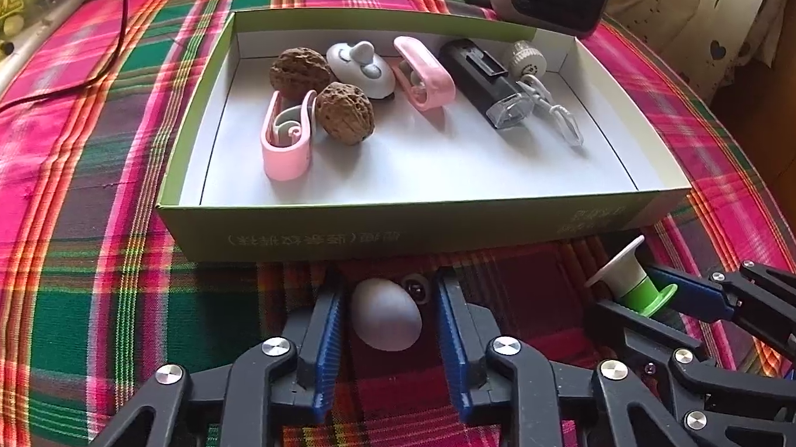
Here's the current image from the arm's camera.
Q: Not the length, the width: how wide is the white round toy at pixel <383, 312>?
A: Measured across, the white round toy at pixel <383, 312> comes to 21 mm.
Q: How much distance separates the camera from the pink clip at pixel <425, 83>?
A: The picture puts the pink clip at pixel <425, 83> at a depth of 181 mm.
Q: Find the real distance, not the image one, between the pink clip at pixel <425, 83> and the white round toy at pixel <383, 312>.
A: As the crow flies, the pink clip at pixel <425, 83> to the white round toy at pixel <383, 312> is 122 mm.
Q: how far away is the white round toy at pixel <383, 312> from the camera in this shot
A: The white round toy at pixel <383, 312> is at a depth of 102 mm.
